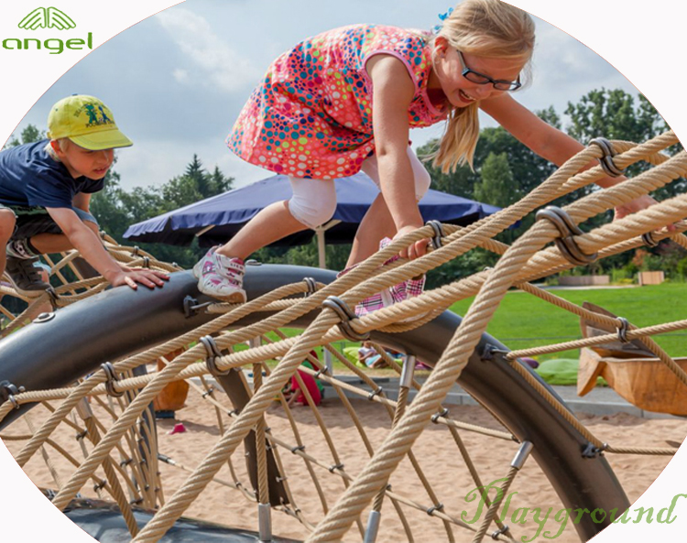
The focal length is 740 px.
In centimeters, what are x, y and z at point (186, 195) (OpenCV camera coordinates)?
(-730, -354, 3425)

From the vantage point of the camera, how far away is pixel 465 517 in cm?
303

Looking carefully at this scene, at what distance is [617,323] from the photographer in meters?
1.59

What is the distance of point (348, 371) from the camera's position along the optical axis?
673cm

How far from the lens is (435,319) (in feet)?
5.27

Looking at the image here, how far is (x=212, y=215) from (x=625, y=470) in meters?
3.38

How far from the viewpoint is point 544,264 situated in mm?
932

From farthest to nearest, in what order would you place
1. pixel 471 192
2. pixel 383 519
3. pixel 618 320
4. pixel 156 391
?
pixel 471 192
pixel 383 519
pixel 618 320
pixel 156 391

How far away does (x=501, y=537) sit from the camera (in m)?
1.96

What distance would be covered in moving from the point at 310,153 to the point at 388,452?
3.24 feet

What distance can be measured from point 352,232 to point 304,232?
17.4 inches

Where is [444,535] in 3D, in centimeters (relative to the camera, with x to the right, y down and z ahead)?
(41, 107, 300)

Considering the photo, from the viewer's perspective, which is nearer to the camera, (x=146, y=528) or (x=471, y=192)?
(x=146, y=528)

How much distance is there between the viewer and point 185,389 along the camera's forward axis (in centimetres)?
500

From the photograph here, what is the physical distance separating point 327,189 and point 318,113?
166 millimetres

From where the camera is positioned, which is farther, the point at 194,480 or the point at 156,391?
the point at 156,391

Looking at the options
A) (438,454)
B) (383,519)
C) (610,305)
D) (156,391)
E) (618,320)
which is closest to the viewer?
(156,391)

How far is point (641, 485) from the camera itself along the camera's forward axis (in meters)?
3.24

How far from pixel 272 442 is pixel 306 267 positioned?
815 millimetres

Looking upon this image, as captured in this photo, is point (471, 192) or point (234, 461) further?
point (471, 192)

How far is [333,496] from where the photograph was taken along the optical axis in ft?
11.6

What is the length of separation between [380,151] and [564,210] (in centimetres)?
55

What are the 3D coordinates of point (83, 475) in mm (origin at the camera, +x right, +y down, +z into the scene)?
(-420, 330, 1190)
